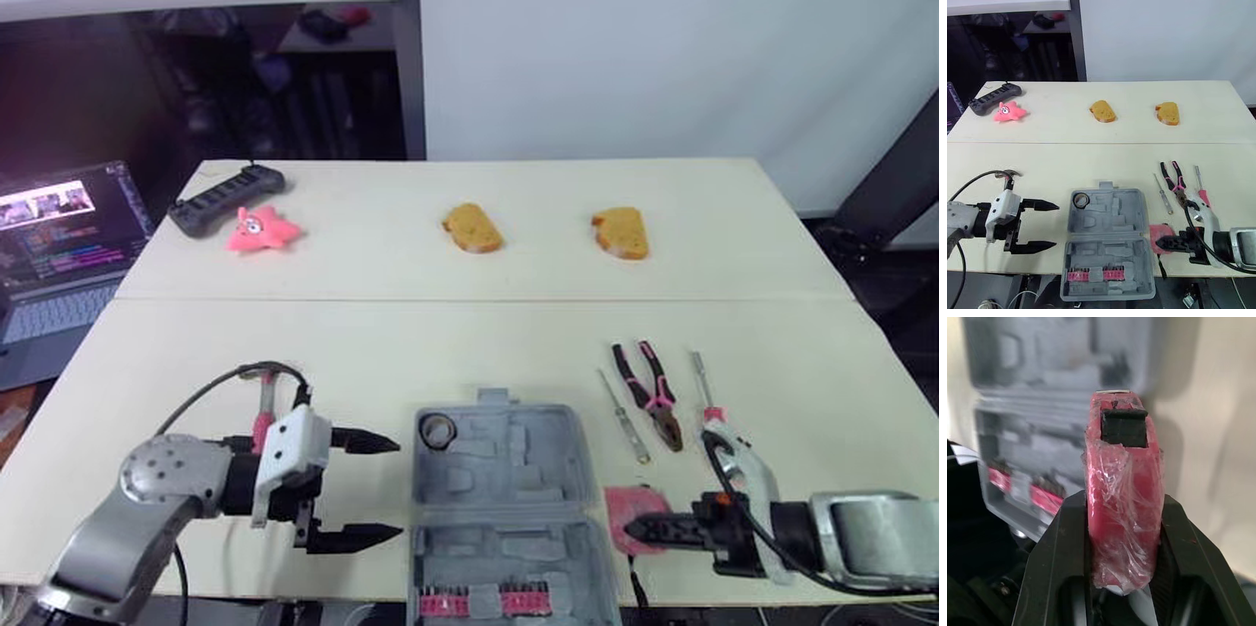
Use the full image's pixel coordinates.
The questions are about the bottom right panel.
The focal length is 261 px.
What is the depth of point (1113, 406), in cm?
8.2
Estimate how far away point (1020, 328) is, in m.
0.20
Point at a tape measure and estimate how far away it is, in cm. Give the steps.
Location: (1125, 483)
Opposite edges: (1086, 494), (1163, 490)
Span in the image = sqrt((1163 - 1086)^2 + (494 - 490)^2) = 77 px
Actual span: about 1.9 cm
Distance from the camera = focal length * actual span / span in the image = 261 * 1.9 / 77 = 6.4 cm
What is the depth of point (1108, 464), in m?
0.06
